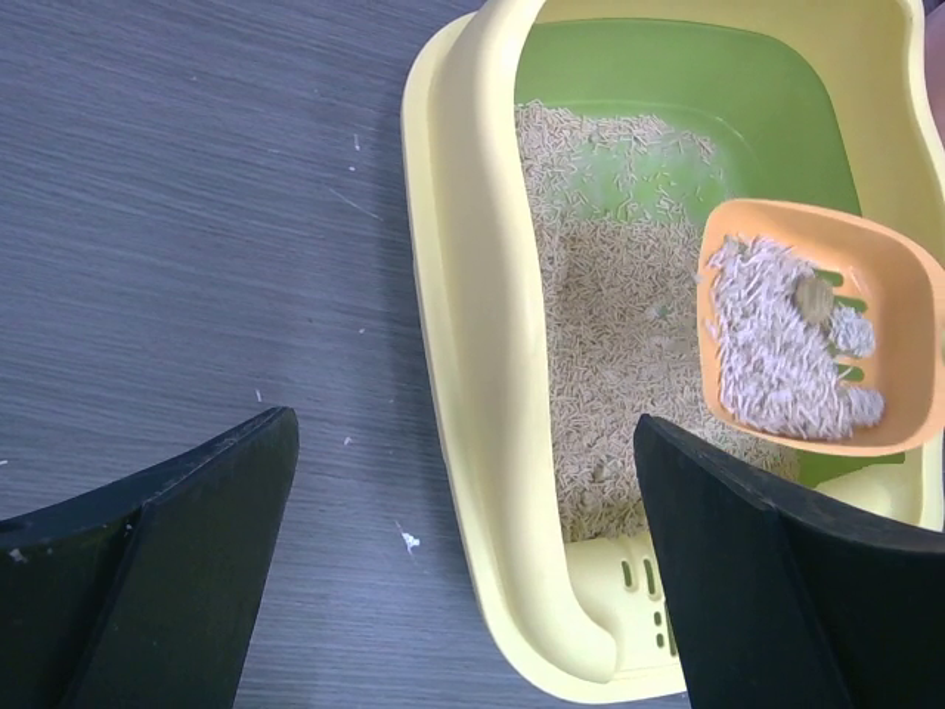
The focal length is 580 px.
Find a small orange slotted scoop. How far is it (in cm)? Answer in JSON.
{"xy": [888, 276], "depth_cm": 23.6}
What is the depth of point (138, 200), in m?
0.321
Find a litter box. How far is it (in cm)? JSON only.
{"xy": [805, 89], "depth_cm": 33.5}
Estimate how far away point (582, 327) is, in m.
0.364
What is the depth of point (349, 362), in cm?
33.9
